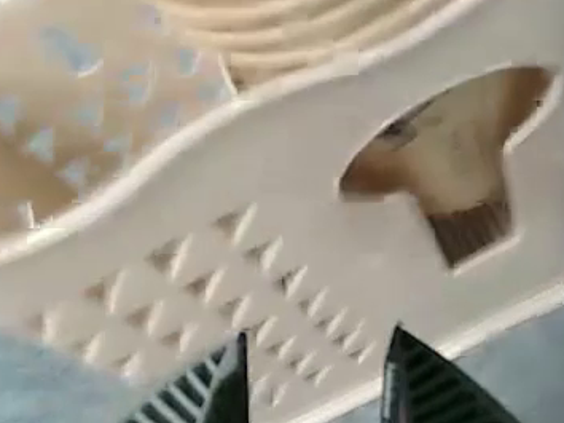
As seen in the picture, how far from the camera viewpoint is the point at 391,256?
181 millimetres

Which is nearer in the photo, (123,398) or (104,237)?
(104,237)

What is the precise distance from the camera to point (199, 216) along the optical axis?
5.54 inches

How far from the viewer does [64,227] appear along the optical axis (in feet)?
0.428

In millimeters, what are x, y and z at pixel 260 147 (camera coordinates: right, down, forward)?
(-4, -12, 131)

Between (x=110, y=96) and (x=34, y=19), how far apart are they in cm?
3.2

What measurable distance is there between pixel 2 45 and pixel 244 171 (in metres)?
0.089

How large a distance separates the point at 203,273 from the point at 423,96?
2.37 inches

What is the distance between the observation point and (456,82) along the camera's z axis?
0.446 feet

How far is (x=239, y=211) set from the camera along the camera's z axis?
144 millimetres

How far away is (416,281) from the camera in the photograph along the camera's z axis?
0.196 meters

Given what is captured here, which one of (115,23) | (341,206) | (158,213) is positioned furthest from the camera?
(115,23)

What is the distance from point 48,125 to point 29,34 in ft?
0.098

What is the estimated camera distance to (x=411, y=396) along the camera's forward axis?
10.8cm

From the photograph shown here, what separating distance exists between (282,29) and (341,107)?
0.017 metres

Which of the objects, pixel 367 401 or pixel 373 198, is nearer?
pixel 373 198

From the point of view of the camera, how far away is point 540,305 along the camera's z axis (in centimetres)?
23.8

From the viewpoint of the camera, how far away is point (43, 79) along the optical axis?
19.8 centimetres

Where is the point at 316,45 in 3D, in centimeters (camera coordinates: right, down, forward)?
(0.6, -3.0, 13.1)

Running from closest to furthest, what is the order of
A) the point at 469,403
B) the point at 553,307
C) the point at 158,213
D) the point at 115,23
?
the point at 469,403, the point at 158,213, the point at 115,23, the point at 553,307

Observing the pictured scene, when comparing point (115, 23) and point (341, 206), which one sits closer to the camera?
point (341, 206)

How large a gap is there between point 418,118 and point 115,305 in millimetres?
75

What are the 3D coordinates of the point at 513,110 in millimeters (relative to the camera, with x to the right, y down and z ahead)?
(52, -23, 161)
